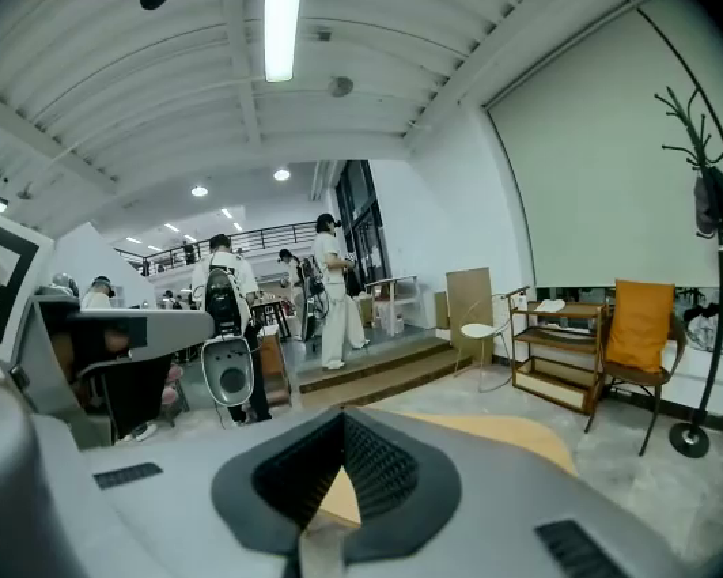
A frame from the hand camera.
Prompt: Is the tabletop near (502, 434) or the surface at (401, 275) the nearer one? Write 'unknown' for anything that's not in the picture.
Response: tabletop near (502, 434)

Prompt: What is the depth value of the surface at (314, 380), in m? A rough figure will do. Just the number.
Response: 1.9

